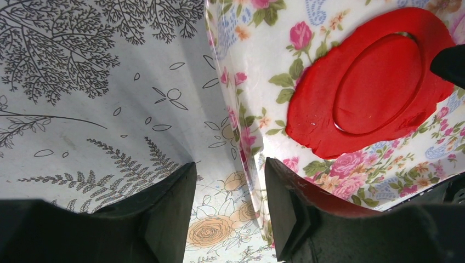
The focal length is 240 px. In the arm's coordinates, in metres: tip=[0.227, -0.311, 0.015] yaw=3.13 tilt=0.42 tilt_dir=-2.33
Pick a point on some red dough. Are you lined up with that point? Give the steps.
Red dough: pixel (370, 91)
Where the gripper would land: (227, 157)
Gap right in the picture ≈ 0.091 m
Gap up in the picture ≈ 0.039 m
Picture right, in the arm's axes = (cos(yaw), sin(yaw)) = (cos(3.13), sin(3.13)) = (-1.000, 0.012)
Picture up, in the arm's axes = (-sin(yaw), cos(yaw)) = (-0.012, -1.000)
Move = gap right * picture right + gap up * picture up = 0.091 * (-1.000, 0.012) + 0.039 * (-0.012, -1.000) = (-0.091, -0.038) m
Target = tip + move = (0.227, -0.311) + (-0.091, -0.038) = (0.136, -0.349) m
Length of the move = sqrt((-0.091)^2 + (-0.038)^2) = 0.099 m
Lined up (within 0.02 m)? 0.099 >= 0.02, so no
